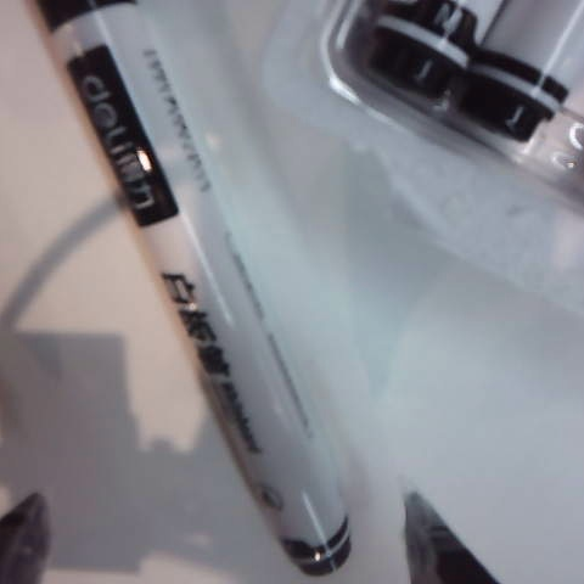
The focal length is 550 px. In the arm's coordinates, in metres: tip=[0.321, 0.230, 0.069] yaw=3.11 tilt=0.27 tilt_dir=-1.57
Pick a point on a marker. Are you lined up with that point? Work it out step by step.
Marker: at (105, 48)
Spot straight below the gripper: (234, 462)
Error right in the image ≈ -0.018 m
Error up in the image ≈ 0.073 m
Image right, in the arm's axes = (cos(yaw), sin(yaw)) = (cos(3.11), sin(3.11)) = (-1.000, 0.032)
Image up, in the arm's axes = (-sin(yaw), cos(yaw)) = (-0.032, -1.000)
Move = error right × image right + error up × image up = -0.018 × (-1.000, 0.032) + 0.073 × (-0.032, -1.000) = (0.016, -0.074) m
Goal = tip + move = (0.321, 0.230) + (0.016, -0.074) = (0.337, 0.156) m
Length of the move = √(0.016² + (-0.074)²) = 0.076 m
Lined up (within 0.02 m)? 0.076 ≥ 0.02, so no
